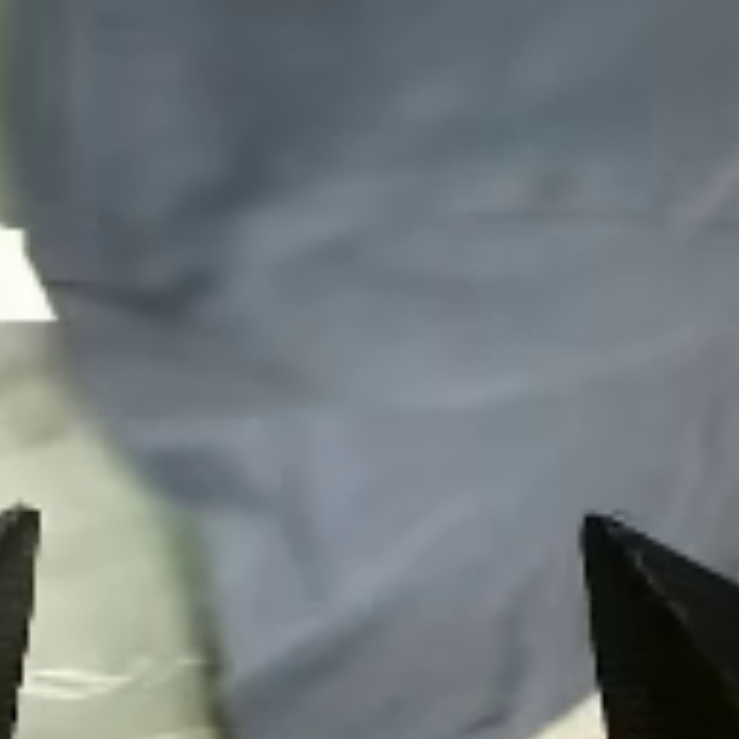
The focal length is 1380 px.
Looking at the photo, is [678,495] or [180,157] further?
[678,495]

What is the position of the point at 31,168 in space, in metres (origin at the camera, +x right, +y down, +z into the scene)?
(-0.039, -0.023, 0.158)

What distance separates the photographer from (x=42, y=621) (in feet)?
0.694

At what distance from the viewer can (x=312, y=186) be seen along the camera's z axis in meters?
0.185

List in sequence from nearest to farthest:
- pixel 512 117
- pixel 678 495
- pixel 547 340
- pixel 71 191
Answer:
pixel 71 191, pixel 512 117, pixel 547 340, pixel 678 495

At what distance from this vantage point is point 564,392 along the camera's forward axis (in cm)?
25.7

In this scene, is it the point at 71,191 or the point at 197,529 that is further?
the point at 197,529

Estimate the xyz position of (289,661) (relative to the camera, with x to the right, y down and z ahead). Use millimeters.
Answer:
(-15, 56, 263)

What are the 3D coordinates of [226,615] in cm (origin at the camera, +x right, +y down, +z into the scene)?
(-2.5, 4.3, 24.0)

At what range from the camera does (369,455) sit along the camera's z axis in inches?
9.20

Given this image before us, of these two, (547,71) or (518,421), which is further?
(518,421)

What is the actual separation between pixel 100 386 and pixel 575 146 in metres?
0.081

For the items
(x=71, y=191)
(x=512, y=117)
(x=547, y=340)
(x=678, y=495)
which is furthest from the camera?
(x=678, y=495)

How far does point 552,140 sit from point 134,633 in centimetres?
10.5

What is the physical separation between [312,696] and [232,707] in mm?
22

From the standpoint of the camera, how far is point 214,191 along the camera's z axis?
0.176 meters

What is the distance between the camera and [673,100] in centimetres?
21.8

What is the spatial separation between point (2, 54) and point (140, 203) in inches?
1.17

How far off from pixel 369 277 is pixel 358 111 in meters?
0.031

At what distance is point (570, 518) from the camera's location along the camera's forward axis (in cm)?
29.1

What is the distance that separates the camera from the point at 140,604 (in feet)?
0.732

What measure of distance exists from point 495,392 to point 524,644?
0.320 ft

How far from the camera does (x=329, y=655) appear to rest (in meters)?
0.271
